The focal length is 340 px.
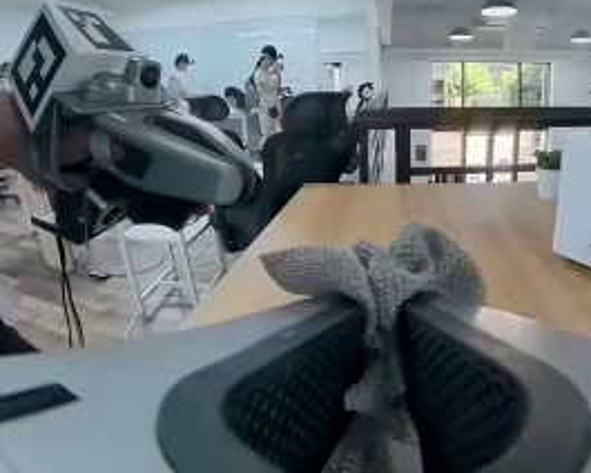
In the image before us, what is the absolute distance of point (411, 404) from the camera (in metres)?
0.11

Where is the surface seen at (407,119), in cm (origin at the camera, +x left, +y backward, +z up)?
(-39.7, -113.1, 41.6)

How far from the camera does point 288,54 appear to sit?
16.876 ft

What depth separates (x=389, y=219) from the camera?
88.4cm

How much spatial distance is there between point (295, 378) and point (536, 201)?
1.03 meters

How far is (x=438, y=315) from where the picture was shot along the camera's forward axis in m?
0.09

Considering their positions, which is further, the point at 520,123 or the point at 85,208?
the point at 520,123

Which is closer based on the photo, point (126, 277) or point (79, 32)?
point (79, 32)

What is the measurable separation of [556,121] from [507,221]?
2.081 ft

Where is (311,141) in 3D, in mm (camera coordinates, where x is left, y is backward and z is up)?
(-52, -1276, 358)

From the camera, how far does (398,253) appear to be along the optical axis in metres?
0.11

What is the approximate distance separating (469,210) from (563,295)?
42.5 centimetres

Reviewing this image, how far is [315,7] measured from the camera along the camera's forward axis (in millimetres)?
4725

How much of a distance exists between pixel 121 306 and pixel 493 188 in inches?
79.90

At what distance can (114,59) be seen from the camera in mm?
231

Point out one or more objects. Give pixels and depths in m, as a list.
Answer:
- grey cloth [389, 284]: 0.106 m

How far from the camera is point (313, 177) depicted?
133.7 centimetres

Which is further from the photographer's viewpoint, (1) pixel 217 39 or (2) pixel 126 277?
(1) pixel 217 39
